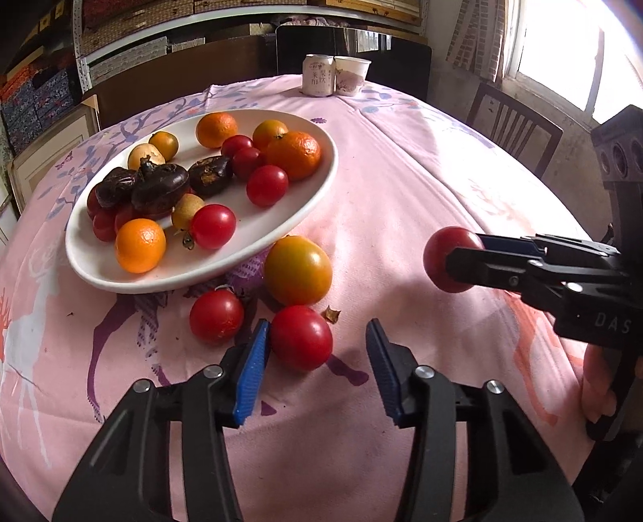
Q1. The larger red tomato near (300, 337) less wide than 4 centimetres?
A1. Yes.

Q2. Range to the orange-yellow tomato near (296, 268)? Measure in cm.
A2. Depth: 12.1 centimetres.

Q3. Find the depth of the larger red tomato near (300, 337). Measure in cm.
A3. Close to 10.6 centimetres.

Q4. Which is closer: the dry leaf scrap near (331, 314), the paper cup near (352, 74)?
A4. The dry leaf scrap.

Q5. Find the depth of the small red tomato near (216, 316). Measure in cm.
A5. Close to 11.1 centimetres.

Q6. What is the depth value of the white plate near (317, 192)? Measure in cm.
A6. Estimated at 14.7 centimetres.

